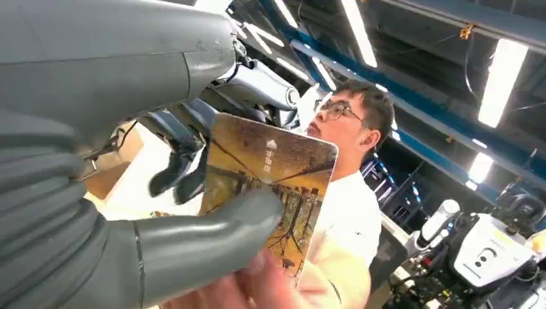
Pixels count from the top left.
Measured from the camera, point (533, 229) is 150.9 cm away.
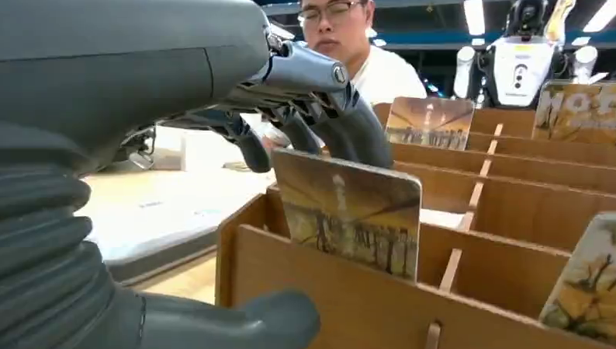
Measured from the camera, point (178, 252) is 24.7 cm away.
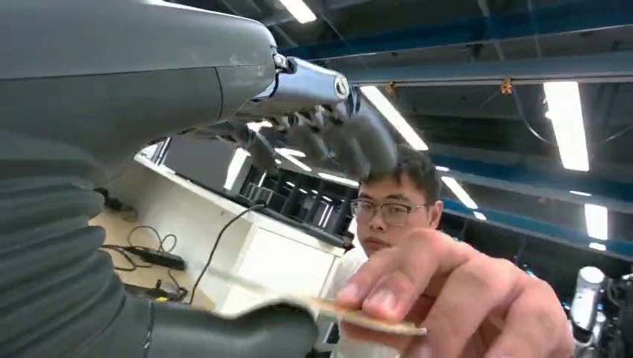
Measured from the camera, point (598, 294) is 147.9 cm away.
